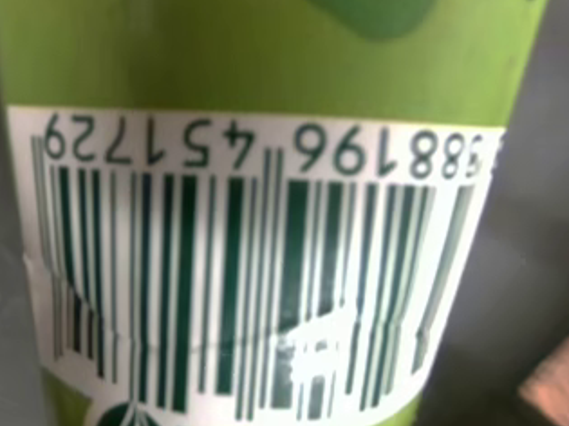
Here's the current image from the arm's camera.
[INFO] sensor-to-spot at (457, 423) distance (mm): 134
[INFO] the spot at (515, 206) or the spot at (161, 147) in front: spot at (161, 147)
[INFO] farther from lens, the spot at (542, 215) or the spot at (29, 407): spot at (542, 215)
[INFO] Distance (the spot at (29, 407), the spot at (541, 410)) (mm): 105
